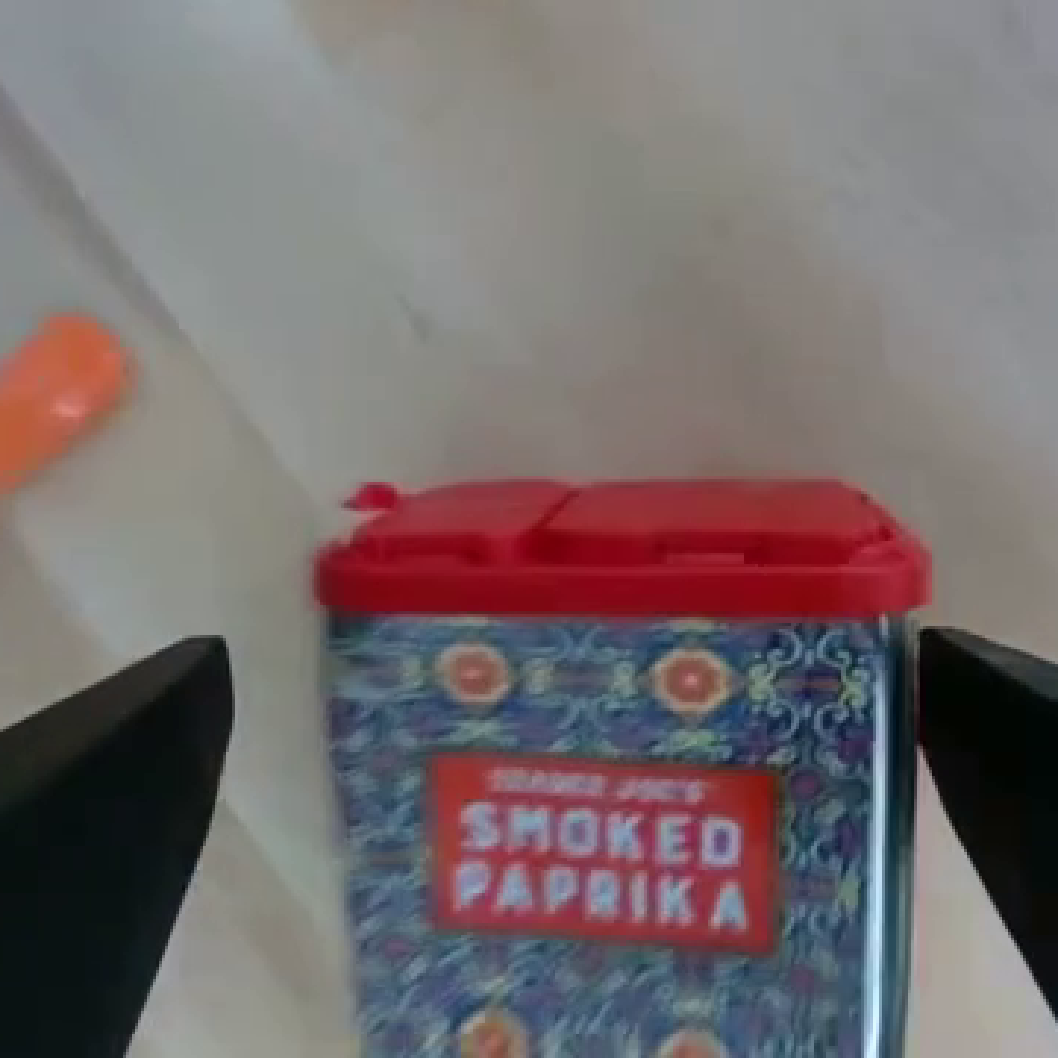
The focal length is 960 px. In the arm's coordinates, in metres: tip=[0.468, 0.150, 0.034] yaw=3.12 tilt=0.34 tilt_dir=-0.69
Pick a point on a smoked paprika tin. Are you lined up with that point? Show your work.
Smoked paprika tin: at (621, 648)
Going straight down, the gripper lands at: (594, 685)
Error right in the picture ~ 0.005 m
Error up in the picture ~ 0.008 m
Picture right, in the arm's axes = (cos(yaw), sin(yaw)) = (cos(3.12), sin(3.12)) = (-1.000, 0.022)
Picture up, in the arm's axes = (-sin(yaw), cos(yaw)) = (-0.022, -1.000)
Move = error right * picture right + error up * picture up = 0.005 * (-1.000, 0.022) + 0.008 * (-0.022, -1.000) = (-0.005, -0.008) m
New position = tip + move = (0.468, 0.150) + (-0.005, -0.008) = (0.463, 0.142) m
Length of the move = sqrt((-0.005)**2 + (-0.008)**2) = 0.009 m
Lined up (within 0.02 m)? 0.009 < 0.02, so yes
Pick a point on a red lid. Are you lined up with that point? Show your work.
Red lid: at (642, 548)
Going straight down, the gripper lands at: (594, 685)
Error right in the picture ~ 0.006 m
Error up in the picture ~ 0.018 m
Picture right, in the arm's axes = (cos(yaw), sin(yaw)) = (cos(3.12), sin(3.12)) = (-1.000, 0.022)
Picture up, in the arm's axes = (-sin(yaw), cos(yaw)) = (-0.022, -1.000)
Move = error right * picture right + error up * picture up = 0.006 * (-1.000, 0.022) + 0.018 * (-0.022, -1.000) = (-0.006, -0.018) m
New position = tip + move = (0.468, 0.150) + (-0.006, -0.018) = (0.462, 0.132) m
Length of the move = sqrt((-0.006)**2 + (-0.018)**2) = 0.019 m
Lined up (within 0.02 m)? 0.019 < 0.02, so yes
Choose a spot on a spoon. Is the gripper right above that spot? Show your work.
Spoon: at (54, 386)
Going straight down, the gripper lands at: (594, 685)
Error right in the picture ~ -0.091 m
Error up in the picture ~ 0.033 m
Picture right, in the arm's axes = (cos(yaw), sin(yaw)) = (cos(3.12), sin(3.12)) = (-1.000, 0.022)
Picture up, in the arm's axes = (-sin(yaw), cos(yaw)) = (-0.022, -1.000)
Move = error right * picture right + error up * picture up = -0.091 * (-1.000, 0.022) + 0.033 * (-0.022, -1.000) = (0.090, -0.035) m
New position = tip + move = (0.468, 0.150) + (0.090, -0.035) = (0.558, 0.115) m
Length of the move = sqrt(0.090**2 + (-0.035)**2) = 0.097 m
Lined up (within 0.02 m)? 0.097 >= 0.02, so no
